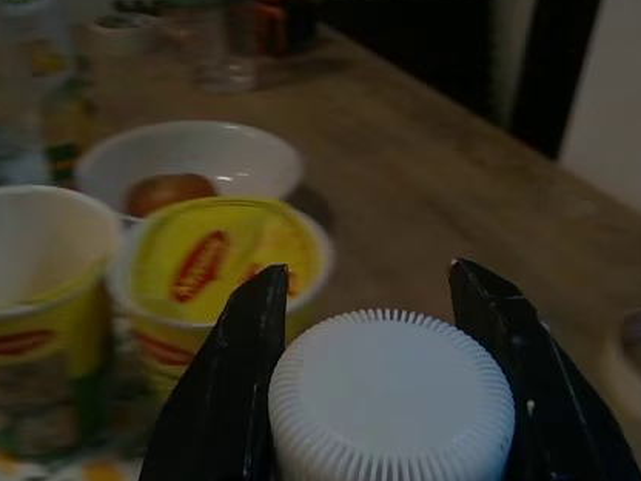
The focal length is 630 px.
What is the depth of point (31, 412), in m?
0.264
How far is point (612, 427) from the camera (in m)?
0.069
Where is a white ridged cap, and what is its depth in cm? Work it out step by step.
Location: (392, 409)
Edge pixels: (273, 432), (512, 432)
Span in the image = 512 − 273 = 239 px
Physical span ≈ 2.6 cm
Depth = focal length × physical span / span in the image = 630 × 2.6 / 239 = 6.9 cm
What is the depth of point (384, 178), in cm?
54.8
